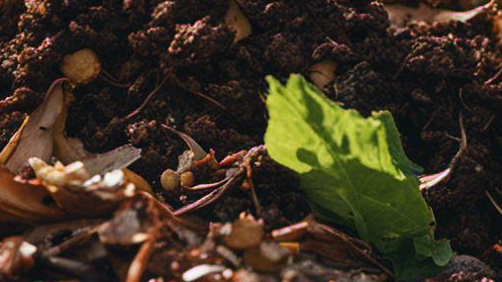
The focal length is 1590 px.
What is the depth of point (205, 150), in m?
0.543
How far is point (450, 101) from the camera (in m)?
0.572
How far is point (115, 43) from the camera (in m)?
0.572
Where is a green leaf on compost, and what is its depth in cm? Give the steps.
Position in the image: (355, 173)
Edges: (268, 78), (439, 265)
Apparent size = sqrt((439 - 268)**2 + (265 - 78)**2) = 253 px
Actual size ~ 8.2 cm
Distance from the camera = focal length * actual size / apparent size = 1590 * 8.2 / 253 = 51.5 cm
